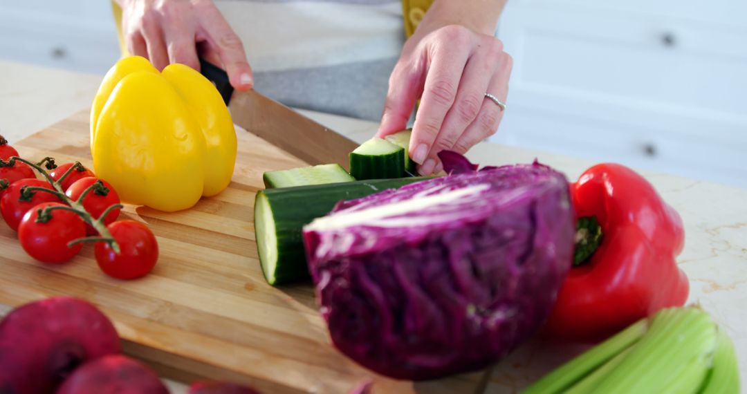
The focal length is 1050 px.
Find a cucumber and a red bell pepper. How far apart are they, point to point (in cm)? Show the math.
Cucumber: pixel (297, 215), depth ≈ 58.5 cm
Red bell pepper: pixel (618, 256), depth ≈ 54.2 cm
Gap in the image plane ≈ 17.0 cm
Depth gap = 58.5 - 54.2 = 4.3 cm
Straight-line distance = √(gap in the image plane² + depth gap²) = √(17.0² + 4.3²) = 17.5 cm
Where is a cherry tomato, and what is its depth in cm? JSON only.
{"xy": [50, 233], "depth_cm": 58.5}
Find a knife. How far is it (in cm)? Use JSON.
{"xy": [280, 124], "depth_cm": 75.2}
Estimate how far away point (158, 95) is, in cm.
64.2
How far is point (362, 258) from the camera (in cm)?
48.1
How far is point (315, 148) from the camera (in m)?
0.730
